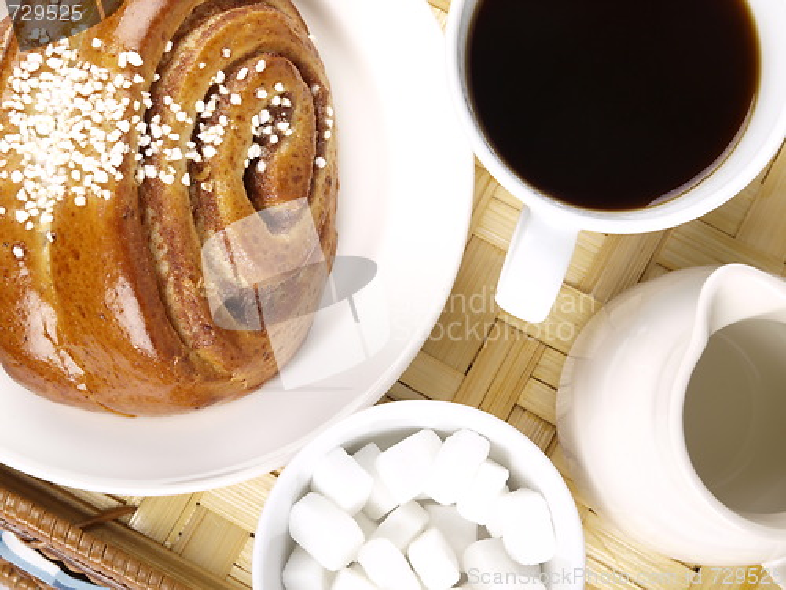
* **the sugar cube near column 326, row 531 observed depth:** 42.6 cm
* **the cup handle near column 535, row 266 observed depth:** 38.7 cm
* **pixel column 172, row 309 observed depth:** 42.4 cm
